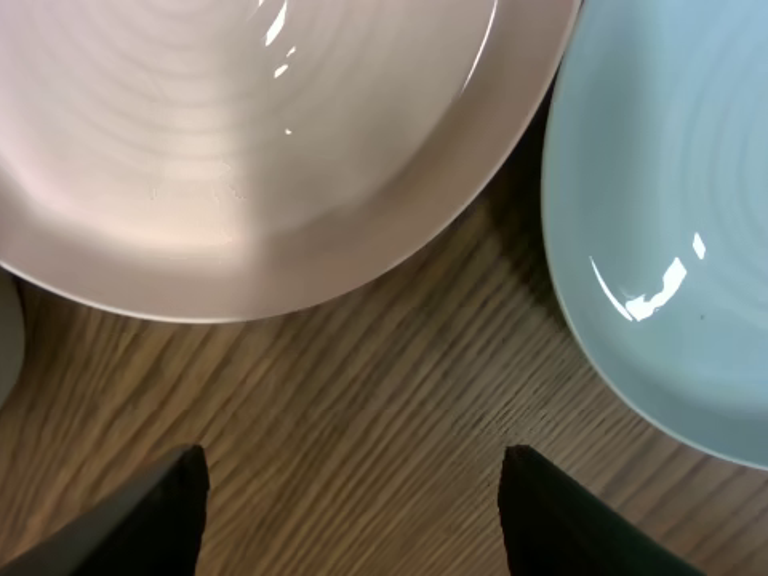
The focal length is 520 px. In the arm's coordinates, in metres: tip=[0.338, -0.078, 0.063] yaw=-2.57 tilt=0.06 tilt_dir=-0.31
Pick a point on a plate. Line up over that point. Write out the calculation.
Plate: pixel (197, 157)
Where the gripper would land: (354, 313)
Error right in the picture ≈ -0.045 m
Error up in the picture ≈ 0.047 m
Picture right, in the arm's axes = (cos(yaw), sin(yaw)) = (cos(-2.57), sin(-2.57)) = (-0.841, -0.541)
Picture up, in the arm's axes = (-sin(yaw), cos(yaw)) = (0.541, -0.841)
Move = error right * picture right + error up * picture up = -0.045 * (-0.841, -0.541) + 0.047 * (0.541, -0.841) = (0.063, -0.015) m
Target = tip + move = (0.338, -0.078) + (0.063, -0.015) = (0.401, -0.093) m
Distance to move = sqrt(0.063^2 + (-0.015)^2) = 0.065 m
Lined up already (within 0.02 m)? 0.065 >= 0.02, so no
